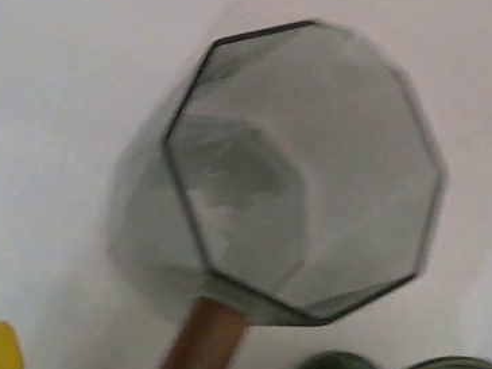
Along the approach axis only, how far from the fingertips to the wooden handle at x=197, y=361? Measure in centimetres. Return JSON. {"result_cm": 2.6}
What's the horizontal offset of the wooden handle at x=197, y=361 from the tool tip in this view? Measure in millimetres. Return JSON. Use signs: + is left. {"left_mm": 18}
